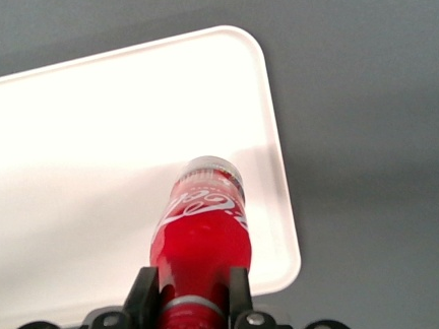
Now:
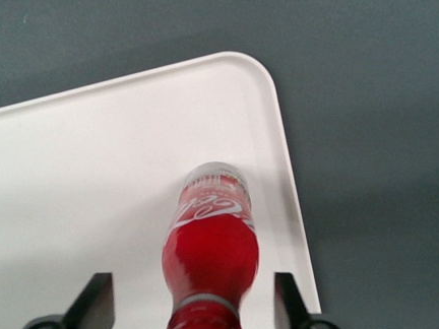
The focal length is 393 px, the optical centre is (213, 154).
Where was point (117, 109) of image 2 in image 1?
[129, 74]
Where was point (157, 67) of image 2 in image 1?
[164, 38]
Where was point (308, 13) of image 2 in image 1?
out of view
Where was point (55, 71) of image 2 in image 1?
[77, 40]
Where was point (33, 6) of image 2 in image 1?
out of view
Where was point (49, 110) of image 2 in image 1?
[72, 73]
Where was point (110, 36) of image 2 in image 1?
[124, 10]
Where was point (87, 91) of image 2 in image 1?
[105, 58]
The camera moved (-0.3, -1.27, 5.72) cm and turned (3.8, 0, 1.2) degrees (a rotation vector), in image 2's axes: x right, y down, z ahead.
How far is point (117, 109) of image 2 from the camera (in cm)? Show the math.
Match in image 1: (129, 74)
Lens distortion: small
Corrected for the turn = (129, 74) rotated by (-3.8, 0, -1.2) degrees = (129, 103)
Parallax in x = 129 − 117 = 12 px
Pixels from centre = 129 − 213 = -84 px
Depth = (focal length × move right − pixels from centre × move ahead) / parallax = (393 × (-0.3) − (-84) × 5.72) / 12 = (-117.9 − (-480.48)) / 12 = 362.58 / 12 = 30.2 cm
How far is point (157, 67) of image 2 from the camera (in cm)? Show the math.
Match in image 1: (164, 38)
Lens distortion: small
Corrected for the turn = (164, 38) rotated by (-3.8, 0, -1.2) degrees = (163, 67)
Parallax in x = 163 − 157 = 6 px, too small to triangulate
Depth ≈ 29.3 cm
